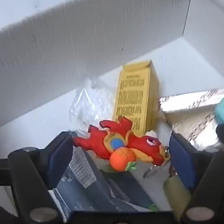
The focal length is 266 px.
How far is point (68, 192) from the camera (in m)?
0.18
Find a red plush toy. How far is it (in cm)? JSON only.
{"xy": [129, 143], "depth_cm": 15.5}
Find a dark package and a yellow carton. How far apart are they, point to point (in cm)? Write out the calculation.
Dark package: pixel (93, 182), depth ≈ 16.9 cm
Yellow carton: pixel (137, 93), depth ≈ 23.6 cm
Gap across the image ≈ 6.5 cm
Depth gap = 23.6 - 16.9 = 6.7 cm
Total distance = √(gap across the image² + depth gap²) = √(6.5² + 6.7²) = 9.3 cm
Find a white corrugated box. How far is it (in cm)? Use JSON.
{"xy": [75, 40], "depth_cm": 24.4}
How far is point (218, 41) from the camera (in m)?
0.28
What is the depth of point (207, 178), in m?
0.08
